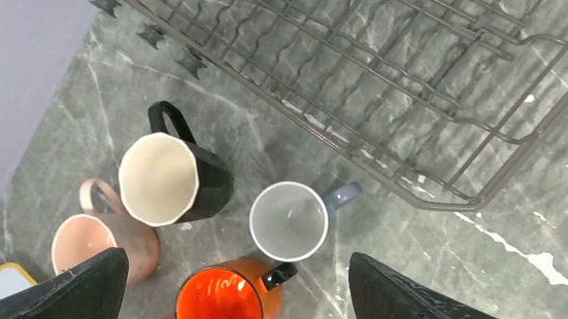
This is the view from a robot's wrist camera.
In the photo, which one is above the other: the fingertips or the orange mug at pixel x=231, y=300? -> the fingertips
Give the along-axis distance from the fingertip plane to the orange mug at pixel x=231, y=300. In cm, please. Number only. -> 12.9
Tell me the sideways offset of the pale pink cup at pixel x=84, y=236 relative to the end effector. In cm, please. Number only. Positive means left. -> 17.9
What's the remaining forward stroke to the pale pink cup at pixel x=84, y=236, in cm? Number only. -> 18.4
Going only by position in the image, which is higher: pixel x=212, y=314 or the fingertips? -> the fingertips
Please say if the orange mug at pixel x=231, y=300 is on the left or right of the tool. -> left
